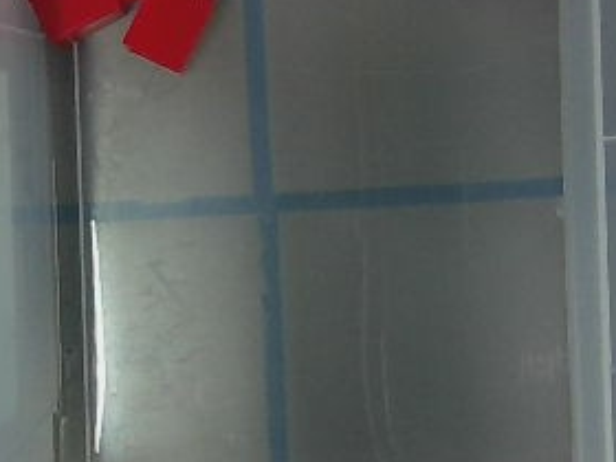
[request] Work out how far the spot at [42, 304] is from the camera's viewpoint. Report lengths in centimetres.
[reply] 49.2 centimetres
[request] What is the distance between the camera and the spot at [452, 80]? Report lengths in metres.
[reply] 0.520 metres
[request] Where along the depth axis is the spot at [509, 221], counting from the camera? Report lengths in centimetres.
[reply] 52.9 centimetres
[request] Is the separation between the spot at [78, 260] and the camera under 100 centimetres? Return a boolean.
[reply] True
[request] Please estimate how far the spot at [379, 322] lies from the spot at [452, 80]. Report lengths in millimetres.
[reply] 128 millimetres
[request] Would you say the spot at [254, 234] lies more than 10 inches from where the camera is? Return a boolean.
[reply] True
